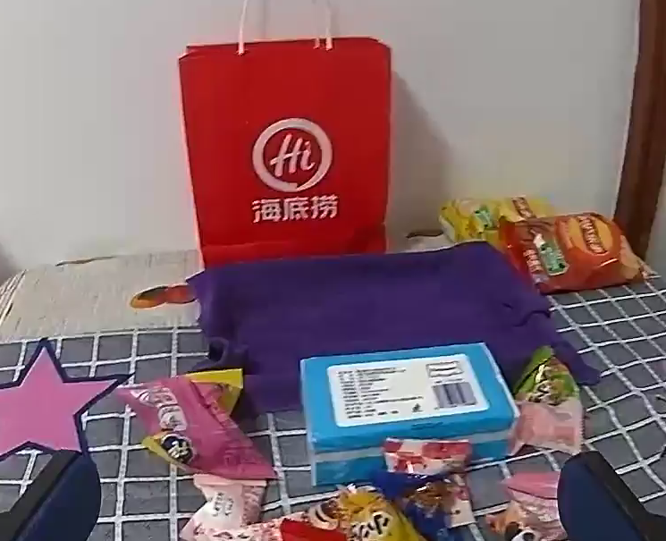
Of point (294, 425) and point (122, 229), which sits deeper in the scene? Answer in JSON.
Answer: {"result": "point (122, 229)"}
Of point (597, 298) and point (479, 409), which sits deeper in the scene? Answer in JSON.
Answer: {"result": "point (597, 298)"}
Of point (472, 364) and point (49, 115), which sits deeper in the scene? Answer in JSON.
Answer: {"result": "point (49, 115)"}
